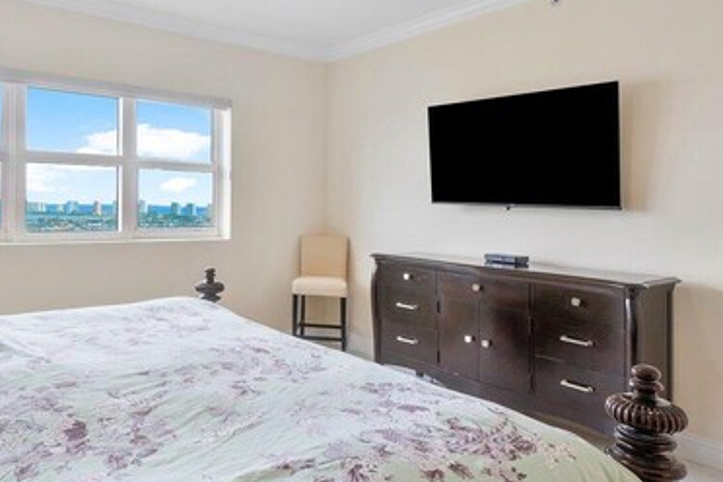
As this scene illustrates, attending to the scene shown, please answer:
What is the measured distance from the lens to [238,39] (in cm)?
424

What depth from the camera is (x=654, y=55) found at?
321 centimetres

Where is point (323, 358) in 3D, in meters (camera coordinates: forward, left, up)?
(1.76, 0.13, -0.36)

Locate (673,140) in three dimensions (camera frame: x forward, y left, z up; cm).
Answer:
(316, -153, 51)

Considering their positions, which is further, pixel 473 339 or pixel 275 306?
pixel 275 306

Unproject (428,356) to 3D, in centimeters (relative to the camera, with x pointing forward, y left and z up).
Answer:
(367, -39, -72)

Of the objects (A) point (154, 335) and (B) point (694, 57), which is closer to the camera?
(A) point (154, 335)

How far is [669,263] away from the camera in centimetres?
320

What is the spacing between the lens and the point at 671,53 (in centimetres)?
316

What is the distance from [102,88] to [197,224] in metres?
1.22

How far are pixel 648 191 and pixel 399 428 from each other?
100 inches

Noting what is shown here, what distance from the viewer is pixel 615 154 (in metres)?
3.25

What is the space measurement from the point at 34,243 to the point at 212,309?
1.73 metres

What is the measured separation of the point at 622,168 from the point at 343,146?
218 cm

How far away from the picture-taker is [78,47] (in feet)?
11.3

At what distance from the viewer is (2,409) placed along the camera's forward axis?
119 cm

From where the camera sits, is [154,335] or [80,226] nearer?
[154,335]

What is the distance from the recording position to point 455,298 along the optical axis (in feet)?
11.6

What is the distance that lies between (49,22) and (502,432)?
11.7 feet

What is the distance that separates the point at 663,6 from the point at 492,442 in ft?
9.29

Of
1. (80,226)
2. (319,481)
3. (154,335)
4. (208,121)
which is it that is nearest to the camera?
(319,481)

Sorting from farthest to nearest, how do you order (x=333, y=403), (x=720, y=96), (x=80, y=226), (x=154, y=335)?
(x=80, y=226) → (x=720, y=96) → (x=154, y=335) → (x=333, y=403)

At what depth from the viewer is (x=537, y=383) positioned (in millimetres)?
3177
